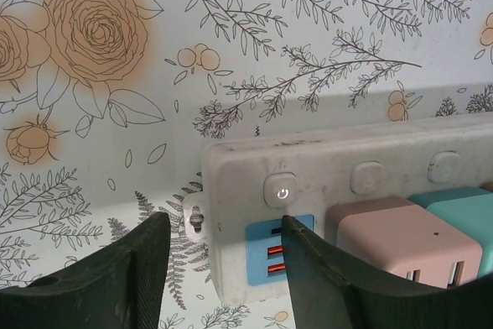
(1) Which sideways move, left or right, gets the gripper away from the blue USB block at 262,235?
Solution: left
(2) jaws right of the socket strip at 406,158? (yes/no)
Solution: No
(3) For the socket strip at 406,158 to reach the blue USB block at 262,235, which vertical direction in the image does it need to move?
Solution: down
